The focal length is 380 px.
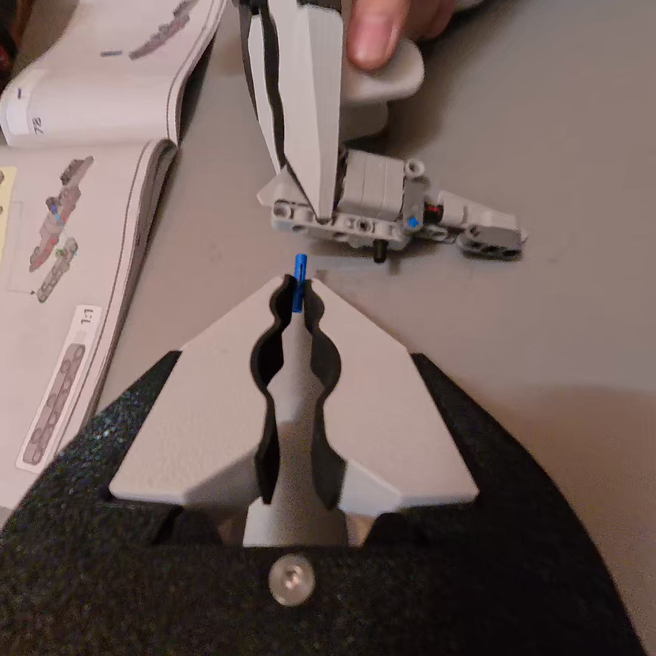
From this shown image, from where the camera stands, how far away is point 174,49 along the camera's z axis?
225 millimetres

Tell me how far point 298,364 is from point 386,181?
8.0 centimetres

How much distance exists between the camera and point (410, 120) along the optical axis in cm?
18.6

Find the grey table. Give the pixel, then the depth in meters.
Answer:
[574,358], 0.143 meters

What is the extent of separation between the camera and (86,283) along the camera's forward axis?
18.1cm

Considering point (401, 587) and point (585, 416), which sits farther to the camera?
point (585, 416)

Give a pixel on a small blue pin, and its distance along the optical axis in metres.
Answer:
(300, 269), 0.147 metres

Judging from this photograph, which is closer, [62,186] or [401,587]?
[401,587]

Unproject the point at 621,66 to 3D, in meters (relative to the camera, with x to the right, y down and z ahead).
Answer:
(0.127, -0.115, 0.176)

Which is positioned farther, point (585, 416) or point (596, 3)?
point (596, 3)

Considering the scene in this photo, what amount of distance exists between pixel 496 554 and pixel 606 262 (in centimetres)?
13.4

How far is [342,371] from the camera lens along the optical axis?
0.09 metres

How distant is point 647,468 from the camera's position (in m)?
0.13

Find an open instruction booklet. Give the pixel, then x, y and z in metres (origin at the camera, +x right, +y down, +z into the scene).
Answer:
[56, 261], at (-0.145, -0.035, 0.186)

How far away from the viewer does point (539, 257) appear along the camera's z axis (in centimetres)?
15.6

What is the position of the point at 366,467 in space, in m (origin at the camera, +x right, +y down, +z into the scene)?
(0.007, 0.025, 0.070)

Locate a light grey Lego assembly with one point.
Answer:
[390, 208]

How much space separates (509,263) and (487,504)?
0.378 feet

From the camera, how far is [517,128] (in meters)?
0.17

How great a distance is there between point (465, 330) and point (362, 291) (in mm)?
43

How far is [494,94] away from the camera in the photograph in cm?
18.2
